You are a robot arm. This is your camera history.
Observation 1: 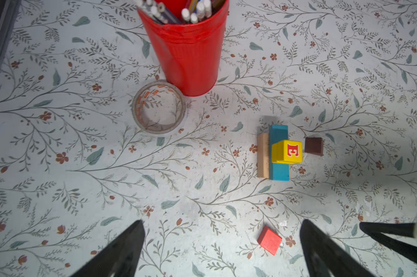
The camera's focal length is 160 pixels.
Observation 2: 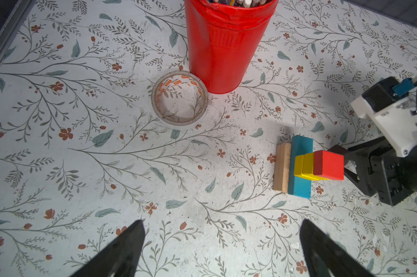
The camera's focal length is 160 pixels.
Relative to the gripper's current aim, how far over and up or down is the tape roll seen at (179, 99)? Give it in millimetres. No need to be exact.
left: 71 mm / up: 22 mm

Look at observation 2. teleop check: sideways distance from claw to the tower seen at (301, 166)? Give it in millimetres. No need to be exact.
right: 117 mm

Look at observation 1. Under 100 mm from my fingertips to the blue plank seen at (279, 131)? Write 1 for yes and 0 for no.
0

